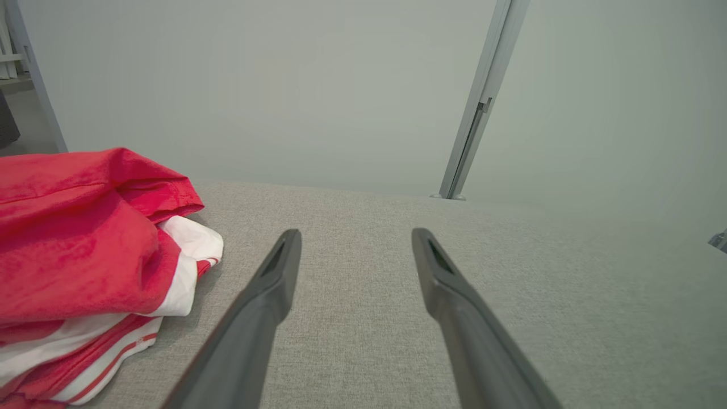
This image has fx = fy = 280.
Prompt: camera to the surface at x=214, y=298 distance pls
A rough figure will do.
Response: Somewhere near 23 cm.

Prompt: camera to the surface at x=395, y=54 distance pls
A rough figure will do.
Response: Somewhere near 59 cm.

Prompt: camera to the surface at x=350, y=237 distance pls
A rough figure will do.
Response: Somewhere near 32 cm.

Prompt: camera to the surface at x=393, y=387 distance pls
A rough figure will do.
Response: Somewhere near 19 cm.

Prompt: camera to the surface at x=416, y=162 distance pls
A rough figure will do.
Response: Somewhere near 73 cm.

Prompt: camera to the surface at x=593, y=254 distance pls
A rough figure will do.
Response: Somewhere near 36 cm.

